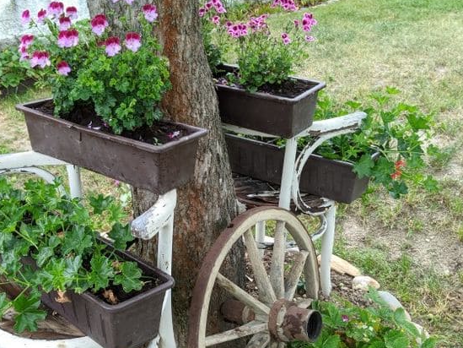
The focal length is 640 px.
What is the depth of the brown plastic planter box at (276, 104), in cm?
205.9
